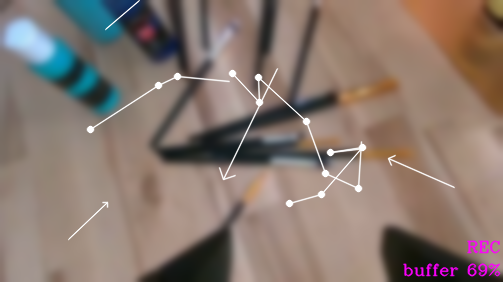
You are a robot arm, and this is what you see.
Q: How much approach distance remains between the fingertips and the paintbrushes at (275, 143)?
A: Around 19.0 cm forward.
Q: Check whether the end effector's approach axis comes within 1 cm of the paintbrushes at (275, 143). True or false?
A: false
